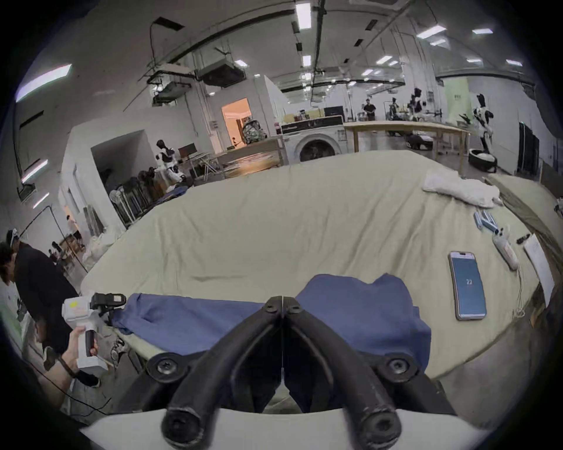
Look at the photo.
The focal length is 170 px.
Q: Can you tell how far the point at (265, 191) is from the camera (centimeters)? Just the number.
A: 73.9
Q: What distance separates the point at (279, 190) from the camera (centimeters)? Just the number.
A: 70.5
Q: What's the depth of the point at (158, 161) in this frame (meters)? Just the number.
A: 3.072
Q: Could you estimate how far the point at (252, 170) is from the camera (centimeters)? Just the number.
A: 185.0
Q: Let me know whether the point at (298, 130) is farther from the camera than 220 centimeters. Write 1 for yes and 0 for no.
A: 0
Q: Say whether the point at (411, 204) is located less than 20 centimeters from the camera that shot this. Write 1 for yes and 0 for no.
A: 0
